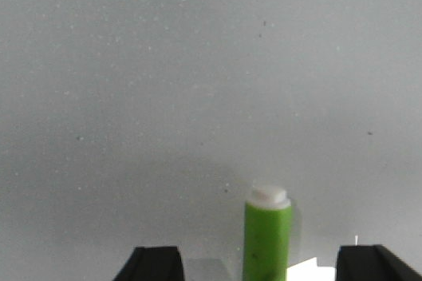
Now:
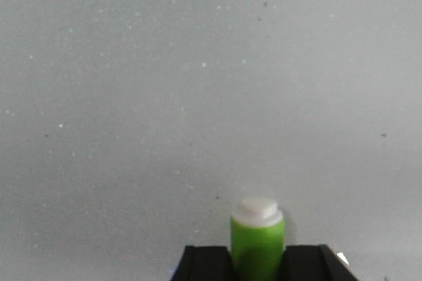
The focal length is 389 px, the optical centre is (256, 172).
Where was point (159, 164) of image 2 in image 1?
[172, 158]
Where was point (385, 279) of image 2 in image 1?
hidden
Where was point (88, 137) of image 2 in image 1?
[105, 133]
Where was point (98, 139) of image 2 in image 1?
[115, 135]
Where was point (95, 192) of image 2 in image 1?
[111, 185]
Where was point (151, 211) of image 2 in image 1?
[164, 203]
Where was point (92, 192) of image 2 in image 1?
[109, 185]
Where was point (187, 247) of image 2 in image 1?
on the gripper
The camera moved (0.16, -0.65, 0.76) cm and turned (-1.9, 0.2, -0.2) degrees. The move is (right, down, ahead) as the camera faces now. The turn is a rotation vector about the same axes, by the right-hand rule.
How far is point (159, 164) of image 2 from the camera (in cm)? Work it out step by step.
Match in image 1: (172, 158)
Lens distortion: small
Without the rotation = (172, 158) rotated by (1.9, -0.2, 0.2) degrees = (171, 145)
Parallax in y = 145 - 164 = -19 px
Pixels from centre = 145 - 172 = -27 px
Depth = (focal length * move down - pixels from centre * move ahead) / parallax = (389 * (-0.65) - (-27) * 0.76) / (-19) = (-252.85 - (-20.52)) / (-19) = -232.33 / (-19) = 12.2 cm
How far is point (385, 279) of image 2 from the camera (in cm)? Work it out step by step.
Match in image 1: hidden, so can't triangulate
Depth ≈ 13.1 cm
